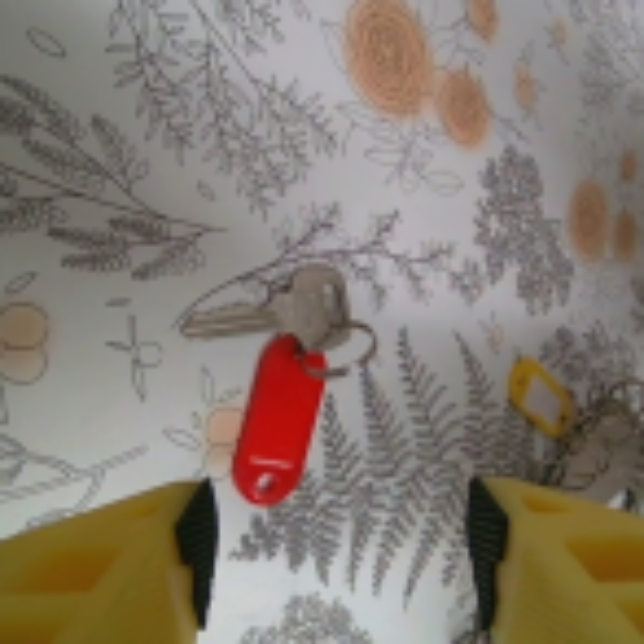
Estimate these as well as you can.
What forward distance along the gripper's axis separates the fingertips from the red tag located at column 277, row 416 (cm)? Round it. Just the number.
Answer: 6
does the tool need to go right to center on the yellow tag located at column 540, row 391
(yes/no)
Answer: yes
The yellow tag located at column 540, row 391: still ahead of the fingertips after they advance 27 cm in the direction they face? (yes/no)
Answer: no
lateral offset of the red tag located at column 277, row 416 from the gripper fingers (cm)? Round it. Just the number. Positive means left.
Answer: 2
